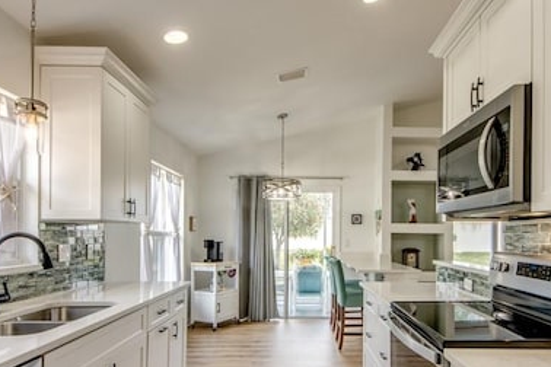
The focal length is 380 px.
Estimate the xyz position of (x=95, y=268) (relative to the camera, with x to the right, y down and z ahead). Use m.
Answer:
(-1.34, 0.66, 2.89)

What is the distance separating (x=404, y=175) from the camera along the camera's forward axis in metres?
4.63

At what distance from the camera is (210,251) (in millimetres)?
5096

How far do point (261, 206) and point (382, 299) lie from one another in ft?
11.0

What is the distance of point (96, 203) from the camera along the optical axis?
2382mm

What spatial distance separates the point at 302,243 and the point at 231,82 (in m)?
2.85

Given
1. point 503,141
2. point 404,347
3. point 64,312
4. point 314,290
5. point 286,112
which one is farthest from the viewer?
point 314,290

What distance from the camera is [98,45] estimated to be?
2.62m

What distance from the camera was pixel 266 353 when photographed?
375 cm

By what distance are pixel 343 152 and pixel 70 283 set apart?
12.9ft

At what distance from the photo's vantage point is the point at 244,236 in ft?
17.6

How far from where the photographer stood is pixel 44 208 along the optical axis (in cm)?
239

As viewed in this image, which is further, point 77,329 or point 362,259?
point 362,259

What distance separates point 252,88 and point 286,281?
115 inches

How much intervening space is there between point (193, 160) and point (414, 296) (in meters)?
4.01

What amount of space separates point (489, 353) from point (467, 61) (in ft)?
4.52

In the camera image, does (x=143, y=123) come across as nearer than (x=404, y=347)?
No

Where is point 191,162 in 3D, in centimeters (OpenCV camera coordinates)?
(-113, -25, 541)

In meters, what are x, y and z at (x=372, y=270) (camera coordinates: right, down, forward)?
(0.96, 0.86, 3.53)

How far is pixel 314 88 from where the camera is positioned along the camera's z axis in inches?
151

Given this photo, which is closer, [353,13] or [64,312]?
[64,312]

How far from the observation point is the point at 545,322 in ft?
4.29

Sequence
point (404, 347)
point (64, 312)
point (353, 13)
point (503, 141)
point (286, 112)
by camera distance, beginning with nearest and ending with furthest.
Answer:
point (503, 141), point (404, 347), point (64, 312), point (353, 13), point (286, 112)
